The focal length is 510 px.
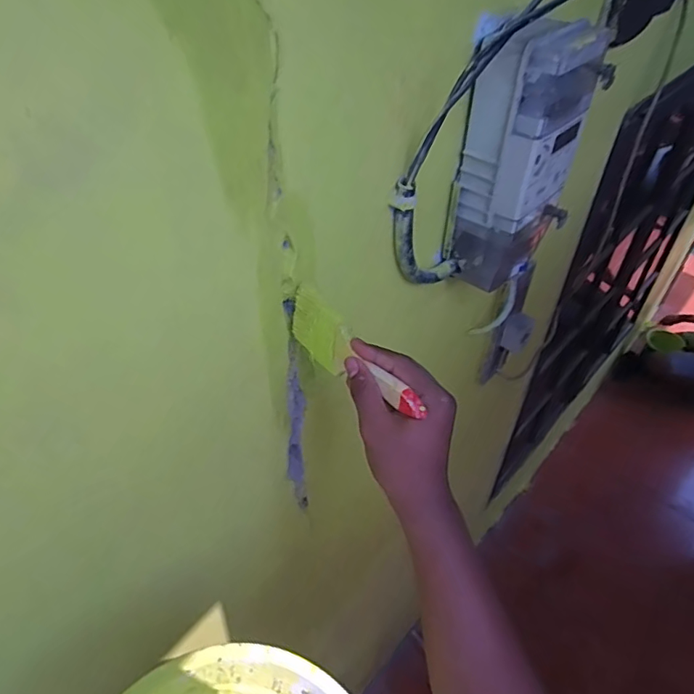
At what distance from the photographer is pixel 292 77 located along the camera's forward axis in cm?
38.0

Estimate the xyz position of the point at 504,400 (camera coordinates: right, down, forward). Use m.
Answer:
(0.471, 0.160, 1.523)

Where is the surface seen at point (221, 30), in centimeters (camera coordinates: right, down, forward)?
(-7.8, -19.6, 31.6)

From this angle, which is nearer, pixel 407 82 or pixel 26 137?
pixel 26 137

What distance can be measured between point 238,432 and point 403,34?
41.6 centimetres

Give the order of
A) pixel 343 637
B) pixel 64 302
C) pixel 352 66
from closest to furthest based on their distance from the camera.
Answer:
pixel 64 302, pixel 352 66, pixel 343 637

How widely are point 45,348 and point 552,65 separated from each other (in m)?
0.510

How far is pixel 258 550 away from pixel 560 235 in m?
0.979

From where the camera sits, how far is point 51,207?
0.301 metres

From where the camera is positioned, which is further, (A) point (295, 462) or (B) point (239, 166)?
(A) point (295, 462)

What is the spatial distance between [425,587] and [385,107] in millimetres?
416

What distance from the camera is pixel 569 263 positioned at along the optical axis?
1278 millimetres

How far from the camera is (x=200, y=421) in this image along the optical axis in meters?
0.492

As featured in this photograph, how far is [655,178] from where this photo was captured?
1.808m

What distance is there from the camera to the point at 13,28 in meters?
0.245

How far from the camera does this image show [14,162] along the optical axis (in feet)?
0.906

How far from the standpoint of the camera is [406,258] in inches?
23.73

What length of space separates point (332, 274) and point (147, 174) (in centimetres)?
23.5

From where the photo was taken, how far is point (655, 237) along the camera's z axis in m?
2.401

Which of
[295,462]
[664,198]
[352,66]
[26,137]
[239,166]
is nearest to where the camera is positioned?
[26,137]

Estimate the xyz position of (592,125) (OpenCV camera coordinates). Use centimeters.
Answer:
(52.1, -47.0, 108.6)

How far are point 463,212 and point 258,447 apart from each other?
1.252 ft
